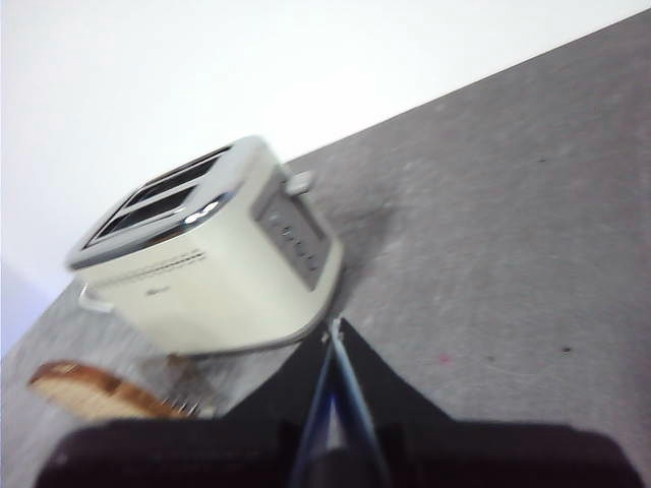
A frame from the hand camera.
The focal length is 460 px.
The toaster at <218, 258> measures 23.9cm across.
